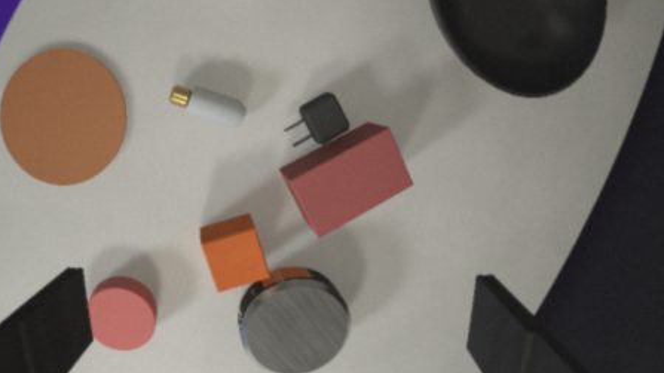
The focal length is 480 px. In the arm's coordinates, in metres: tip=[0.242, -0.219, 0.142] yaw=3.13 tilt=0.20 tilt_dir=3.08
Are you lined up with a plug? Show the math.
Plug: pixel (210, 106)
Going straight down, the gripper lands at: (225, 164)
Offset right in the image ≈ -0.012 m
Offset up in the image ≈ 0.044 m
Image right, in the arm's axes = (cos(yaw), sin(yaw)) = (cos(3.13), sin(3.13)) = (-1.000, 0.012)
Image up, in the arm's axes = (-sin(yaw), cos(yaw)) = (-0.012, -1.000)
Move = offset right × image right + offset up × image up = -0.012 × (-1.000, 0.012) + 0.044 × (-0.012, -1.000) = (0.011, -0.044) m
Target = tip + move = (0.242, -0.219) + (0.011, -0.044) = (0.253, -0.263) m
Distance to move = √(0.011² + (-0.044)²) = 0.045 m
Lined up (within 0.02 m)? 0.045 ≥ 0.02, so no
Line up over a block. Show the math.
Block: pixel (233, 253)
Going straight down, the gripper lands at: (225, 164)
Offset right in the image ≈ 0.002 m
Offset up in the image ≈ -0.055 m
Image right, in the arm's axes = (cos(yaw), sin(yaw)) = (cos(3.13), sin(3.13)) = (-1.000, 0.012)
Image up, in the arm's axes = (-sin(yaw), cos(yaw)) = (-0.012, -1.000)
Move = offset right × image right + offset up × image up = 0.002 × (-1.000, 0.012) + (-0.055) × (-0.012, -1.000) = (-0.001, 0.055) m
Target = tip + move = (0.242, -0.219) + (-0.001, 0.055) = (0.241, -0.164) m
Distance to move = √((-0.001)² + 0.055²) = 0.055 m
Lined up before moving (within 0.02 m)? 0.055 ≥ 0.02, so no
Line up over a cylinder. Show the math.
Cylinder: pixel (122, 312)
Going straight down, the gripper lands at: (225, 164)
Offset right in the image ≈ -0.083 m
Offset up in the image ≈ -0.106 m
Image right, in the arm's axes = (cos(yaw), sin(yaw)) = (cos(3.13), sin(3.13)) = (-1.000, 0.012)
Image up, in the arm's axes = (-sin(yaw), cos(yaw)) = (-0.012, -1.000)
Move = offset right × image right + offset up × image up = -0.083 × (-1.000, 0.012) + (-0.106) × (-0.012, -1.000) = (0.084, 0.105) m
Target = tip + move = (0.242, -0.219) + (0.084, 0.105) = (0.326, -0.114) m
Distance to move = √(0.084² + 0.105²) = 0.134 m
Lined up before moving (within 0.02 m)? 0.134 ≥ 0.02, so no
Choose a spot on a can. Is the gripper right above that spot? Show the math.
Can: pixel (293, 321)
Going straight down, the gripper lands at: (225, 164)
Offset right in the image ≈ 0.043 m
Offset up in the image ≈ -0.114 m
Image right, in the arm's axes = (cos(yaw), sin(yaw)) = (cos(3.13), sin(3.13)) = (-1.000, 0.012)
Image up, in the arm's axes = (-sin(yaw), cos(yaw)) = (-0.012, -1.000)
Move = offset right × image right + offset up × image up = 0.043 × (-1.000, 0.012) + (-0.114) × (-0.012, -1.000) = (-0.042, 0.115) m
Target = tip + move = (0.242, -0.219) + (-0.042, 0.115) = (0.200, -0.104) m
Distance to move = √((-0.042)² + 0.115²) = 0.122 m
Lined up (within 0.02 m)? 0.122 ≥ 0.02, so no
